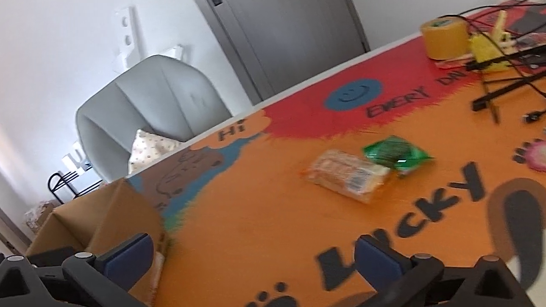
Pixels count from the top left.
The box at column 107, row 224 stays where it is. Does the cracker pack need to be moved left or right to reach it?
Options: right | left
left

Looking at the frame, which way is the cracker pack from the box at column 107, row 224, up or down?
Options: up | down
up

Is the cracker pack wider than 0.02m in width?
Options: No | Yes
Yes

